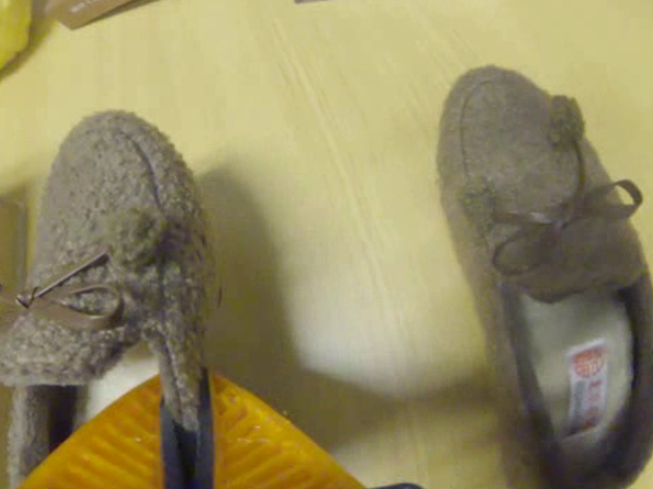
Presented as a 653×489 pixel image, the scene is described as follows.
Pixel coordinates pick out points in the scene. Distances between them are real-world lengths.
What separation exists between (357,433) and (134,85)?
0.321m

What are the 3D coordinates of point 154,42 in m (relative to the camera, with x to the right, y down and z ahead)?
(-0.135, -0.193, 0.326)

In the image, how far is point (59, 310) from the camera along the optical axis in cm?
11.1

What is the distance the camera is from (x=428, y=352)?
0.756 feet

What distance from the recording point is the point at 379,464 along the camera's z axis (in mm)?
219

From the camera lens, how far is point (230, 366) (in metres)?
0.246

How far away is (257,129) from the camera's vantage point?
0.931 ft

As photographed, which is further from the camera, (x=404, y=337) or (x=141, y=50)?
(x=141, y=50)

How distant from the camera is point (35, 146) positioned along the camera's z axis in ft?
1.053

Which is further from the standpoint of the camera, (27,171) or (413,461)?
(27,171)

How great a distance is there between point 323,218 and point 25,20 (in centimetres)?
40.1

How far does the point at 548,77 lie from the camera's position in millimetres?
255

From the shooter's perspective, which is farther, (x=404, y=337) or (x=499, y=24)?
(x=499, y=24)

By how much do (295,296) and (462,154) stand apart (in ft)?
0.405

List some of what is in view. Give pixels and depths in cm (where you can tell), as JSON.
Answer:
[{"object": "fuzzy brown shoe", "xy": [111, 242]}, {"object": "wooden table", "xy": [322, 102], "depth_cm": 28.1}]

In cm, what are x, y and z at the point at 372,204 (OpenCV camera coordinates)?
(2.6, -2.5, 25.7)

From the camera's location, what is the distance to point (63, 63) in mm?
344
